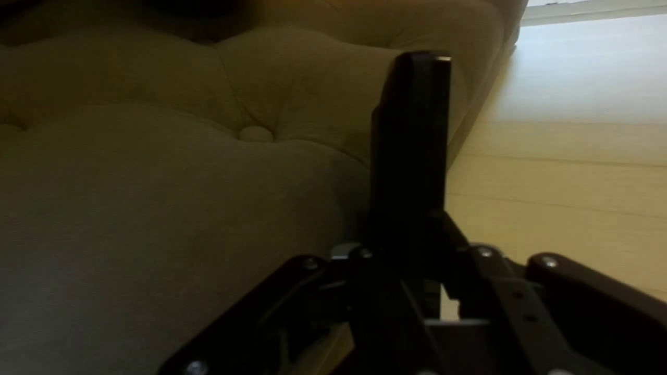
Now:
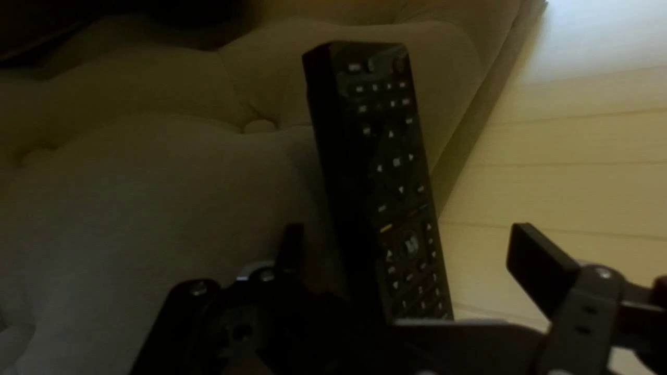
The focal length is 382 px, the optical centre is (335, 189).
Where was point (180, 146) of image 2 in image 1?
[179, 146]
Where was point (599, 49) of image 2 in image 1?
[560, 98]
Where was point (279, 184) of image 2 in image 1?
[286, 201]
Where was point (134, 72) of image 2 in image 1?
[121, 55]
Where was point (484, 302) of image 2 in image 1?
hidden
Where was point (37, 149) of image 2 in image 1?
[0, 125]
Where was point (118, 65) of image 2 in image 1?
[102, 44]
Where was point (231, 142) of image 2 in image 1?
[233, 149]
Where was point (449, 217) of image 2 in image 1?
hidden
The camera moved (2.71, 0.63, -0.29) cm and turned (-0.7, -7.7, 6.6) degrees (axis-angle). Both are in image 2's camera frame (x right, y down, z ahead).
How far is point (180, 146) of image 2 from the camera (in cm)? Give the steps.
Match in image 1: (179, 146)
Lens distortion: small
Without the rotation = (179, 146) rotated by (0.7, 7.7, -6.6) degrees = (232, 158)
Shift in x = 232 - 180 = 52 px
Pixels from centre = 232 - 335 = -103 px
Depth = (focal length * move right - pixels from centre * move ahead) / shift = (382 * 2.71 - (-103) * (-0.29)) / 52 = (1035.22 - 29.87) / 52 = 1005.35 / 52 = 19.3 cm
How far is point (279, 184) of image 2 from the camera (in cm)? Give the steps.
Match in image 1: (286, 201)
Lens distortion: small
Without the rotation = (286, 201) rotated by (0.7, 7.7, -6.6) degrees = (339, 199)
Shift in x = 339 - 279 = 60 px
Pixels from centre = 339 - 335 = 4 px
Depth = (focal length * move right - pixels from centre * move ahead) / shift = (382 * 2.71 - 4 * (-0.29)) / 60 = (1035.22 - (-1.16)) / 60 = 1036.38 / 60 = 17.3 cm
